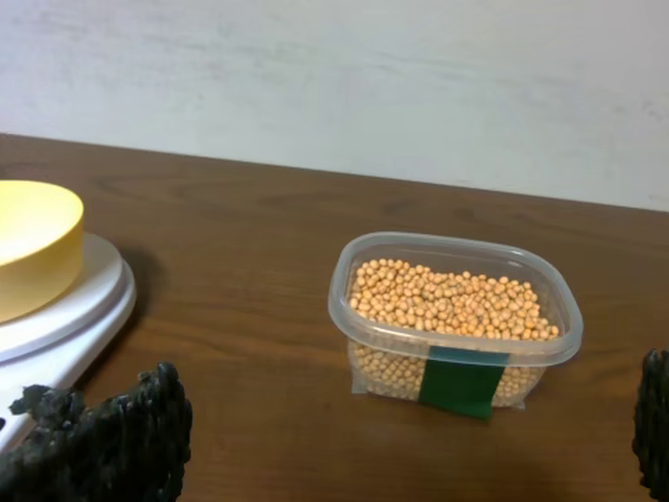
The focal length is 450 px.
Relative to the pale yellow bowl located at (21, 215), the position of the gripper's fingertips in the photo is lower.
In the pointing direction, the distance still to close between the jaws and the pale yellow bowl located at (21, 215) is 22.3 cm.
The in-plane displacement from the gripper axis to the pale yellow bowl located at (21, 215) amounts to 27.0 cm left and 3.9 cm down.
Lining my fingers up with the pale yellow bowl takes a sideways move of 27.0 cm left.
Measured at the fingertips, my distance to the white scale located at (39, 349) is 27.9 cm.
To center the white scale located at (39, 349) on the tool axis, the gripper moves 21.8 cm left and 9.5 cm down.
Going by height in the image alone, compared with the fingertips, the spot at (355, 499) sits lower.
